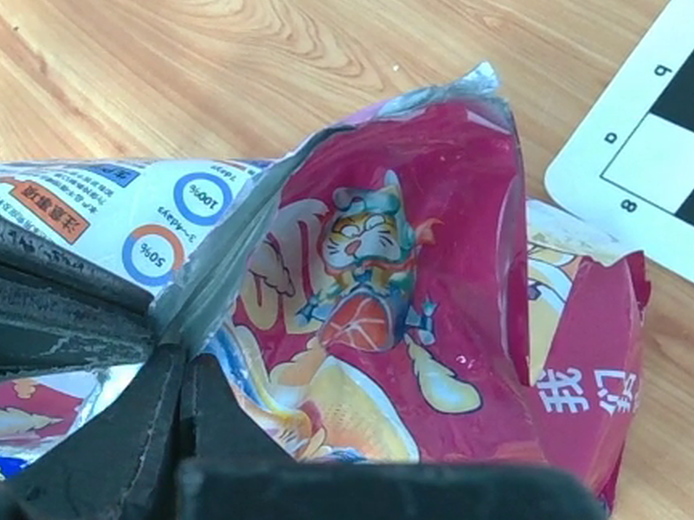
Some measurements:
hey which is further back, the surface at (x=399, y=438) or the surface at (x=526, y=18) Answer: The surface at (x=526, y=18)
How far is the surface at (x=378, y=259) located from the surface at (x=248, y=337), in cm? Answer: 3.0 cm
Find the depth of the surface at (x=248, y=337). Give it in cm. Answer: 13.7 cm
